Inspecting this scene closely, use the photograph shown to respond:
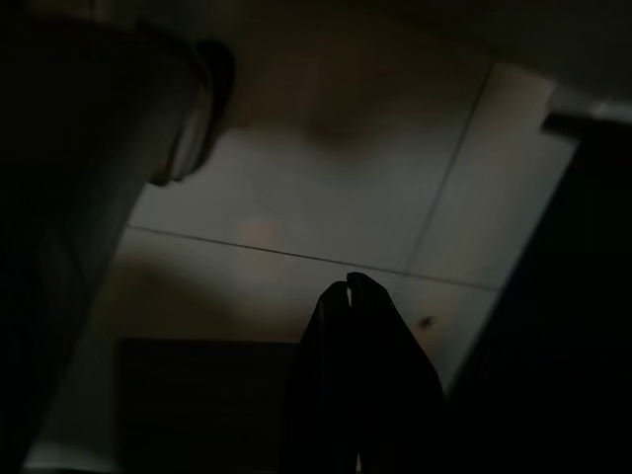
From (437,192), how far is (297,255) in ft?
0.854

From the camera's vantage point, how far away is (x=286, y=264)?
66.5 cm

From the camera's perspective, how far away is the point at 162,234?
23.68 inches

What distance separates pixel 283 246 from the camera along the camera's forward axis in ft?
2.112

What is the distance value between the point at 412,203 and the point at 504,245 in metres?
0.252

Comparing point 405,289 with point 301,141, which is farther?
point 405,289

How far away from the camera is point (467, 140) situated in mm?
655

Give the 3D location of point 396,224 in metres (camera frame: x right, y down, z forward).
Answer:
(0.138, -0.005, 0.672)

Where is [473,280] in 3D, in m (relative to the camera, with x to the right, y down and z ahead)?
(0.317, 0.106, 0.795)

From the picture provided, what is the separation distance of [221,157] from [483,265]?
0.543 m

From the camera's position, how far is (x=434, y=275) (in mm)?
759

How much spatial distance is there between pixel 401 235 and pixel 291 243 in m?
0.193

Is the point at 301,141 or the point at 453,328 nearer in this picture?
the point at 301,141

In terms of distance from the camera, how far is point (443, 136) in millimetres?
626

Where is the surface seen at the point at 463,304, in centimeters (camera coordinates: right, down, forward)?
(31.1, 16.0, 83.1)

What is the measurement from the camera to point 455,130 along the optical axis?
632mm

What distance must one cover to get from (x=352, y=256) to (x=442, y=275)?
0.208m

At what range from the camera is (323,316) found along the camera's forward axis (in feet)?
0.290

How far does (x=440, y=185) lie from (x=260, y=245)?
317mm

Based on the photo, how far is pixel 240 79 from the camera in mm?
516
